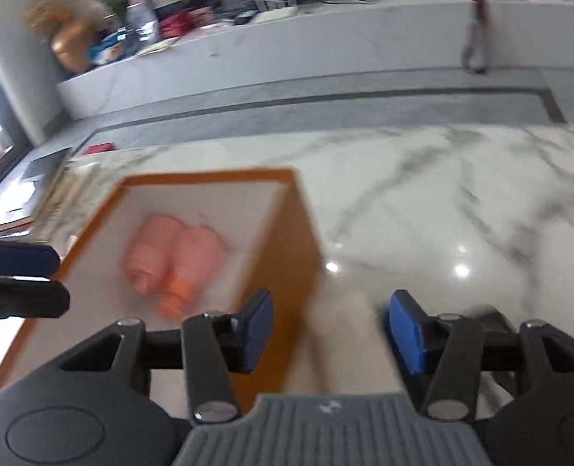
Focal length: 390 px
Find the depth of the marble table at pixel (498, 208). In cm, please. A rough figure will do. 39 centimeters
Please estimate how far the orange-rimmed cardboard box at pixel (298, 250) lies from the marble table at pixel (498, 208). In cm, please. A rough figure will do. 23 centimeters
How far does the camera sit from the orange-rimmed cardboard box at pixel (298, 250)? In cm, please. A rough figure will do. 35 centimeters
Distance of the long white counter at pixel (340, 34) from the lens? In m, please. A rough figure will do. 1.53 meters
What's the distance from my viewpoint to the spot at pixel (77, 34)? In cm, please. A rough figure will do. 194 centimeters
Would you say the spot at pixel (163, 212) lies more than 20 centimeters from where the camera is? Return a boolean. true
